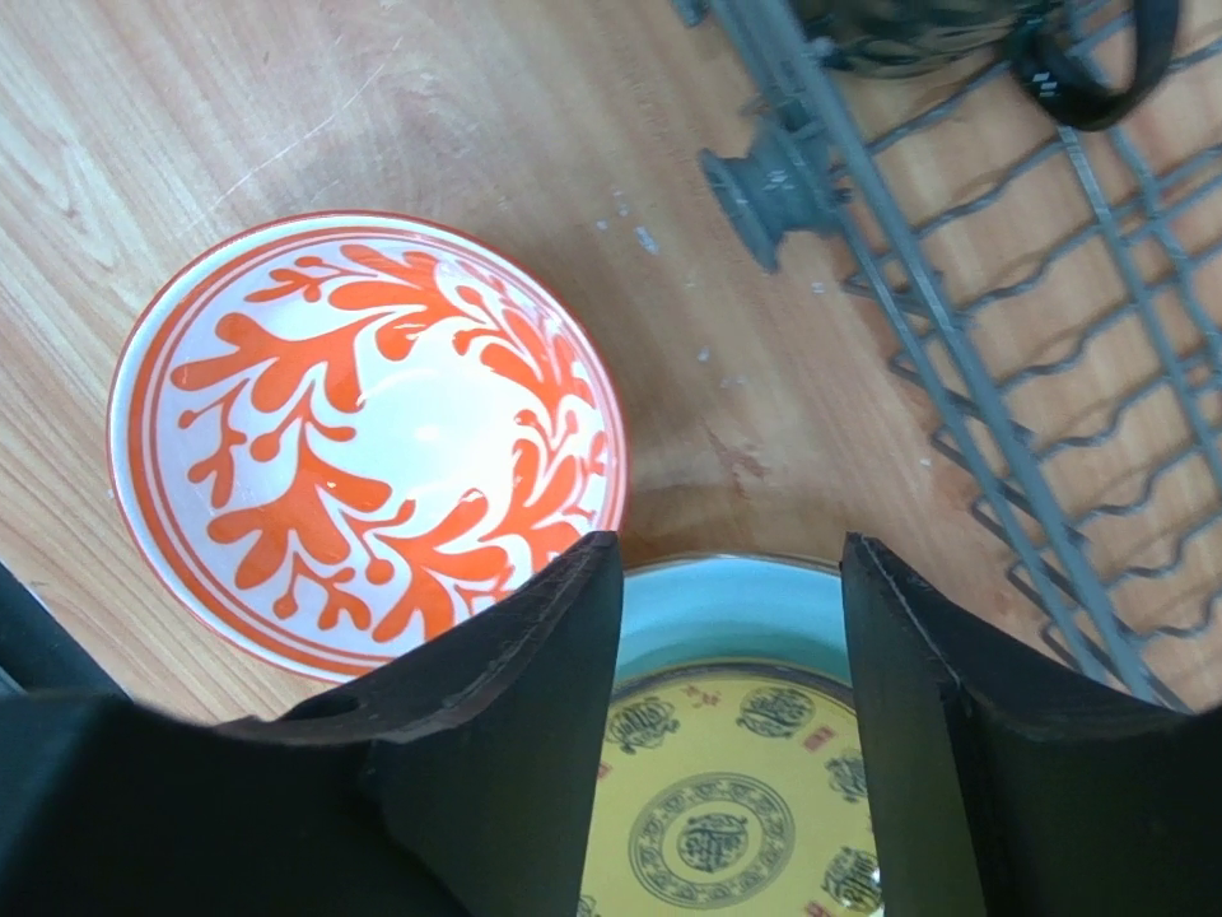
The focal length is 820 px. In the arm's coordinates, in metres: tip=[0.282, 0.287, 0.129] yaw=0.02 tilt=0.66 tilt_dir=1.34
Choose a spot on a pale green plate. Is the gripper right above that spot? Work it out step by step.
Pale green plate: pixel (726, 597)
Where the gripper would land: (667, 422)
Offset right in the image ≈ 0.013 m
Offset up in the image ≈ -0.047 m
Image right, in the arm's axes = (cos(yaw), sin(yaw)) = (cos(0.02), sin(0.02)) = (1.000, 0.020)
Image up, in the arm's axes = (-sin(yaw), cos(yaw)) = (-0.020, 1.000)
Move = offset right × image right + offset up × image up = 0.013 × (1.000, 0.020) + (-0.047) × (-0.020, 1.000) = (0.014, -0.047) m
Goal = tip + move = (0.282, 0.287) + (0.014, -0.047) = (0.296, 0.240) m
Distance to move = √(0.014² + (-0.047)²) = 0.049 m
Lined up (within 0.02 m)? 0.049 ≥ 0.02, so no
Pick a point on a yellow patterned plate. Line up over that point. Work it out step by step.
Yellow patterned plate: pixel (726, 833)
Where the gripper would land: (667, 422)
Offset right in the image ≈ 0.013 m
Offset up in the image ≈ -0.136 m
Image right, in the arm's axes = (cos(yaw), sin(yaw)) = (cos(0.02), sin(0.02)) = (1.000, 0.020)
Image up, in the arm's axes = (-sin(yaw), cos(yaw)) = (-0.020, 1.000)
Move = offset right × image right + offset up × image up = 0.013 × (1.000, 0.020) + (-0.136) × (-0.020, 1.000) = (0.016, -0.136) m
Goal = tip + move = (0.282, 0.287) + (0.016, -0.136) = (0.298, 0.151) m
Distance to move = √(0.016² + (-0.136)²) = 0.137 m
Lined up already (within 0.02 m)? 0.137 ≥ 0.02, so no
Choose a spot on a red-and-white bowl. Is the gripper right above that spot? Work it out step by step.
Red-and-white bowl: pixel (368, 445)
Where the gripper would land: (667, 422)
Offset right in the image ≈ -0.086 m
Offset up in the image ≈ 0.001 m
Image right, in the arm's axes = (cos(yaw), sin(yaw)) = (cos(0.02), sin(0.02)) = (1.000, 0.020)
Image up, in the arm's axes = (-sin(yaw), cos(yaw)) = (-0.020, 1.000)
Move = offset right × image right + offset up × image up = -0.086 × (1.000, 0.020) + 0.001 × (-0.020, 1.000) = (-0.086, -0.001) m
Goal = tip + move = (0.282, 0.287) + (-0.086, -0.001) = (0.196, 0.286) m
Distance to move = √((-0.086)² + (-0.001)²) = 0.086 m
Lined up (within 0.02 m)? 0.086 ≥ 0.02, so no
